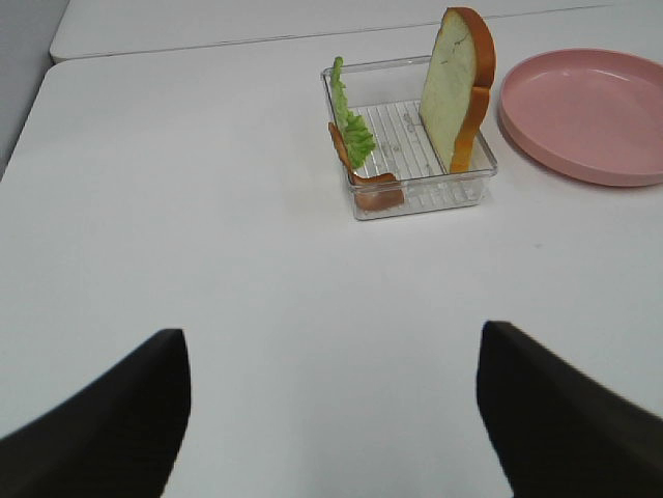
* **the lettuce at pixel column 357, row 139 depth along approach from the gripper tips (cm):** 43
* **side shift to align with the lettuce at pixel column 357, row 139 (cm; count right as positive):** 4
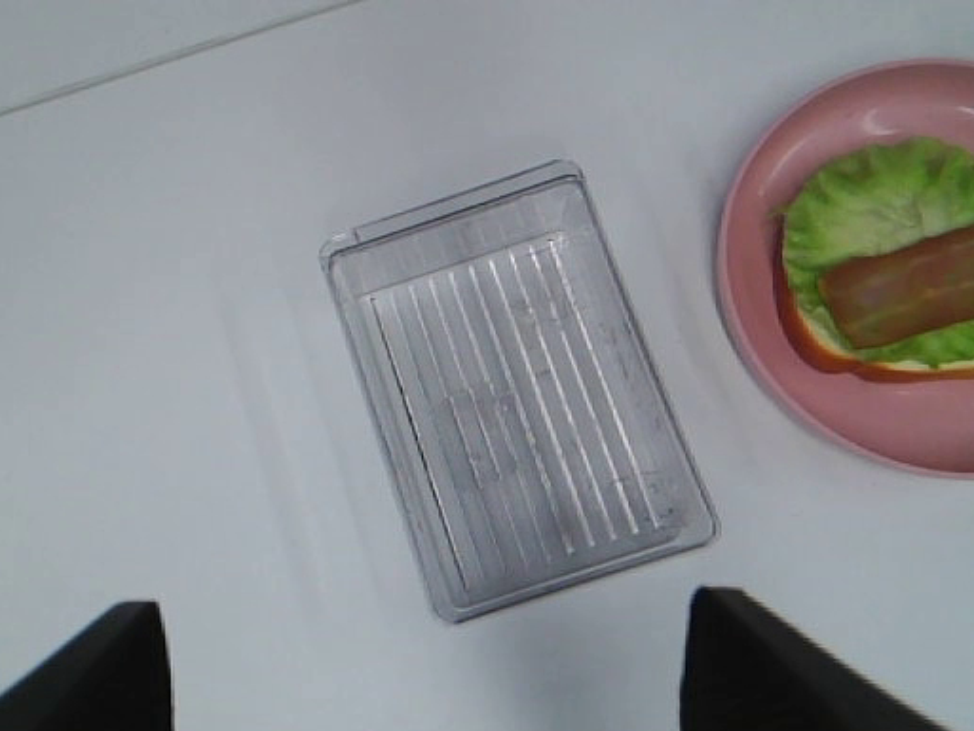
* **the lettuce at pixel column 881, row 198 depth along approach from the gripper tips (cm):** 36
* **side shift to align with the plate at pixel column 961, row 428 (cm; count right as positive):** 26
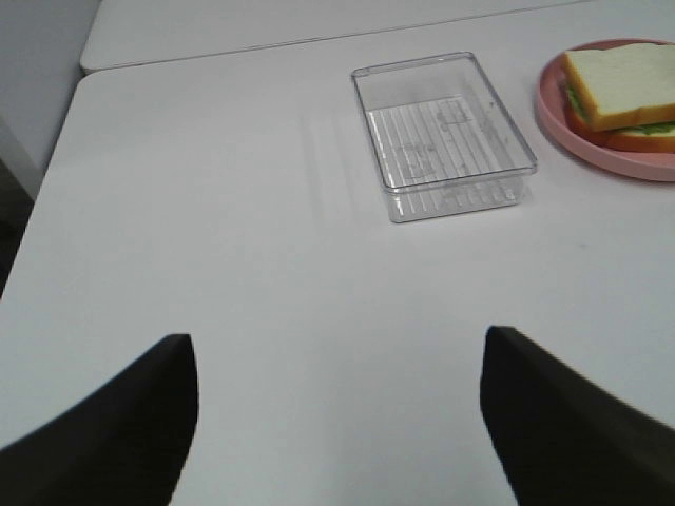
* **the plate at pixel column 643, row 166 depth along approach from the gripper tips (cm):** 35
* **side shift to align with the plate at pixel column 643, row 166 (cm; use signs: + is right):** 28
